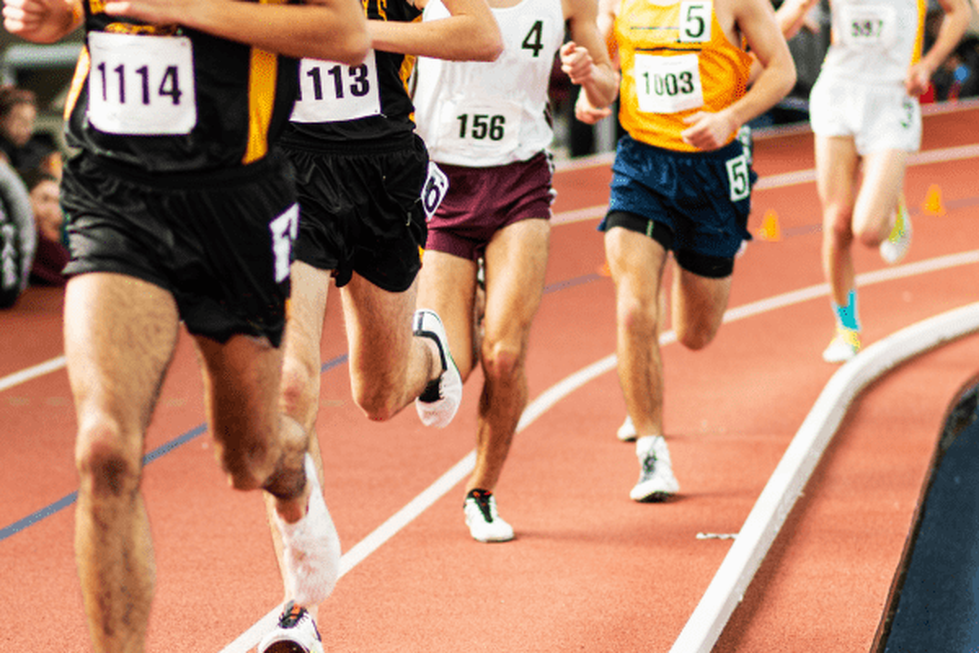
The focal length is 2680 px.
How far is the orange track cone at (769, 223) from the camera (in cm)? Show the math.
Endpoints: (769, 209), (773, 241)
True span ≈ 30.6 cm
Span in the image = sqrt((773 - 769)^2 + (241 - 209)^2) = 32 px
Distance = focal length * true span / span in the image = 2680 * 30.6 / 32 = 2562.8 cm
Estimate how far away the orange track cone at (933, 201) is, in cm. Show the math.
Endpoints: (934, 183), (934, 215)
True span ≈ 33.0 cm
Span in the image = 215 - 183 = 32 px
Distance = focal length * true span / span in the image = 2680 * 33.0 / 32 = 2763.8 cm
